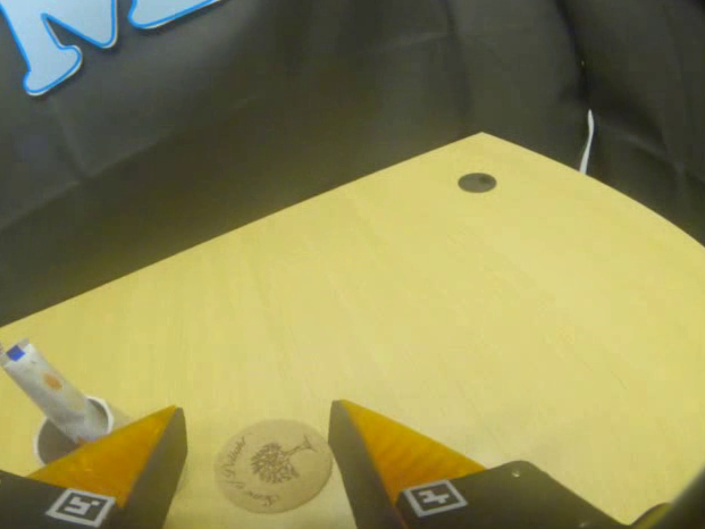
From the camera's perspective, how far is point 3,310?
510 millimetres

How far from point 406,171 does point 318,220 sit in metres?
0.173

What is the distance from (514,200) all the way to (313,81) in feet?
1.047

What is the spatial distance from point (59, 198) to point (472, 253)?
1.933 feet

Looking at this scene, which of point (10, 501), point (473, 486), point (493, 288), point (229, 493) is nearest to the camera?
point (10, 501)

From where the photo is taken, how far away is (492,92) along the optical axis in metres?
0.547

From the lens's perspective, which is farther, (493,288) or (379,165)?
(379,165)

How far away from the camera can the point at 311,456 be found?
22.1cm

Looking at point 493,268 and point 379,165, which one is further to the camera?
point 379,165

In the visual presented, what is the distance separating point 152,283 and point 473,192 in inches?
17.89

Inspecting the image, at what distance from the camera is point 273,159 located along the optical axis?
52.4cm

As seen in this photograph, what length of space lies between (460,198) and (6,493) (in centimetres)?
50.3

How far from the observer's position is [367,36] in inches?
17.94

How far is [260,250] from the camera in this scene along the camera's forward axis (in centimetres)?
47.2

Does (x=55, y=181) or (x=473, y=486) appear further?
(x=55, y=181)

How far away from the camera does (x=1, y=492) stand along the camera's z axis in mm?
42

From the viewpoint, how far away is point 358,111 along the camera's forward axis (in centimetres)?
52.0

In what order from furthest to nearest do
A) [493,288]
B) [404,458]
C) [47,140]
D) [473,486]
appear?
[47,140]
[493,288]
[404,458]
[473,486]

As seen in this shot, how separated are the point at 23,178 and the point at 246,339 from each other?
0.484 metres

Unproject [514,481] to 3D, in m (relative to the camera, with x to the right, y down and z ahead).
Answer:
(0.052, 0.065, 0.081)

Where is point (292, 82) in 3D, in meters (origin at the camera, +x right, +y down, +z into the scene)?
(-0.065, -0.287, 0.464)

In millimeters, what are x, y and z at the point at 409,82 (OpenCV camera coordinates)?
(108, -312, 516)

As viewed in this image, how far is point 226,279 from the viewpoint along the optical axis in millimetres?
429
